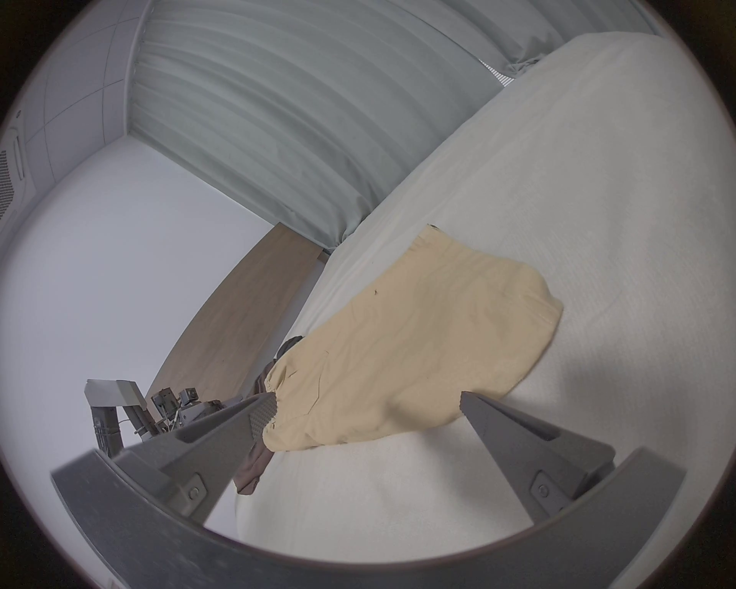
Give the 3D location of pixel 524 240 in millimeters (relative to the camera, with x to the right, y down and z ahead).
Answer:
(140, -49, 145)

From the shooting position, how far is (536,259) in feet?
0.41

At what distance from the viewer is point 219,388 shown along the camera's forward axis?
2.474 feet

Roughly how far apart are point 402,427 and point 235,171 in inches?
64.54

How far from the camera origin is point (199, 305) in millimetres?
887

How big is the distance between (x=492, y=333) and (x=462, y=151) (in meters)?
0.54

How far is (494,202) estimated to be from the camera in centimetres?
21.0

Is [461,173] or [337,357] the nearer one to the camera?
[337,357]

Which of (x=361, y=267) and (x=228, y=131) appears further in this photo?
(x=228, y=131)

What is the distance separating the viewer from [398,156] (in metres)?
0.88

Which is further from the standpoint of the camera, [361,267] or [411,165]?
[411,165]

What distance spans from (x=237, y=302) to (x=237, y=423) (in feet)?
3.71

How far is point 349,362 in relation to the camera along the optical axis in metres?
0.26

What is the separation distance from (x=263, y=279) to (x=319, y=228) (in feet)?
1.70

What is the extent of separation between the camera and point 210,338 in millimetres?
827

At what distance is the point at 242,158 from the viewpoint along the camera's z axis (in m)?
1.01

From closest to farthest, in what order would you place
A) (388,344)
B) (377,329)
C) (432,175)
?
(388,344) → (377,329) → (432,175)

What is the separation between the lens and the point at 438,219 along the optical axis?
31.9 cm

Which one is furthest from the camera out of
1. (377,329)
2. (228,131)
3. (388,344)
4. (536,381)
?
(228,131)

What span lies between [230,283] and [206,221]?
21.22 inches

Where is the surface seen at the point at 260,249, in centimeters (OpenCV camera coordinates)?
(-69.3, -30.1, 118.5)

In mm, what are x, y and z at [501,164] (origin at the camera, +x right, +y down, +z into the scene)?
(207, -202, 237)

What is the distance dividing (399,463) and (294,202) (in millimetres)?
1428
